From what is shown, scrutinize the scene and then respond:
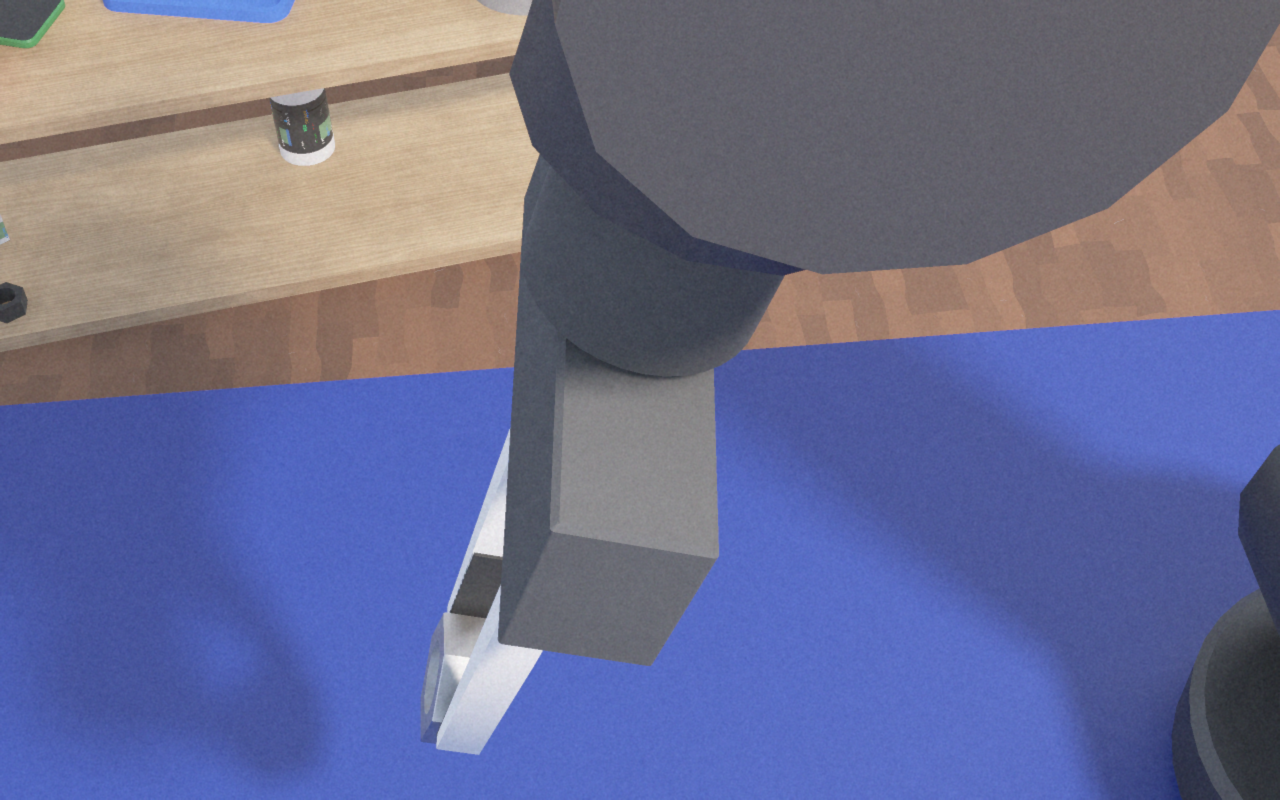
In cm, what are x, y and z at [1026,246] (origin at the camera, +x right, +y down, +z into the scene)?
(36.6, -14.5, 166.7)

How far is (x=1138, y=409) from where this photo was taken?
0.71 m

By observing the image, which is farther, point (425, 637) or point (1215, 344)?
point (1215, 344)

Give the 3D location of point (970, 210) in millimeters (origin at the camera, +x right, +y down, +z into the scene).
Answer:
(50, -29, 266)

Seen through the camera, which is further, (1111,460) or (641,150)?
(1111,460)

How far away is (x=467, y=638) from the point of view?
0.49 metres

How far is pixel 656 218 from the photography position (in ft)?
0.97

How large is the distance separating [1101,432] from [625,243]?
1.404 feet

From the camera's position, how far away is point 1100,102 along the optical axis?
25.2 cm

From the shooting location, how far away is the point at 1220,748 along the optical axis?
569mm

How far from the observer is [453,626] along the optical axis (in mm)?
492

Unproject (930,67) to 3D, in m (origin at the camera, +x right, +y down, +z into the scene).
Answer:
(0.040, -0.046, 0.244)

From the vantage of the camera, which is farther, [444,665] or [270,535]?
[270,535]

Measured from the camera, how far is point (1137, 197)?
1711 mm

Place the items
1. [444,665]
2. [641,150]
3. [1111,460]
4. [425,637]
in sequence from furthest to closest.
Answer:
1. [1111,460]
2. [425,637]
3. [444,665]
4. [641,150]

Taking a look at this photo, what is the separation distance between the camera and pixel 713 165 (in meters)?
0.25

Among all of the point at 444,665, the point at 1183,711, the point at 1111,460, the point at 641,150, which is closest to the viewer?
the point at 641,150

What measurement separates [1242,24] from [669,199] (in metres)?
0.08

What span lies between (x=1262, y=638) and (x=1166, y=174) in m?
1.22

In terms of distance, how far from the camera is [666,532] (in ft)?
1.08

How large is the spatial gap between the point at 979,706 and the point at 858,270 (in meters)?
0.38

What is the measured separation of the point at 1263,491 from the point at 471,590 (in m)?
0.25

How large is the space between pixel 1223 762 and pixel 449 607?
25.6 centimetres
